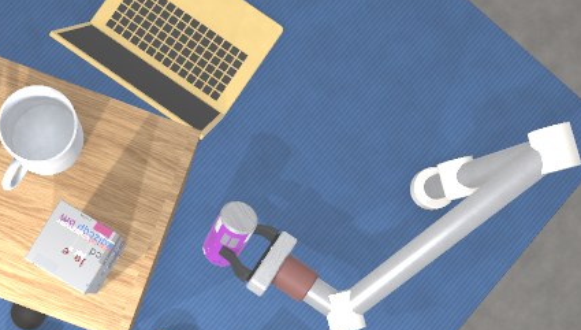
If I drew a straight line from the box at pixel column 77, row 248 to point column 275, row 249, how long would it be in cm? 64
Along the viewing direction, how far away is the box at pixel column 77, row 248 in cm? 81
Estimate the camera's range to point column 208, row 311. Measure in cm. 154
Check if point column 572, row 269 is closer to camera than point column 194, row 15. Write 1 for yes and 0 for no. 0
What's the difference between how far point column 347, row 63 is and how far point column 99, row 306 is from the camera in cm? 68
In this picture, how far from the camera is point column 275, row 249 in cm? 142
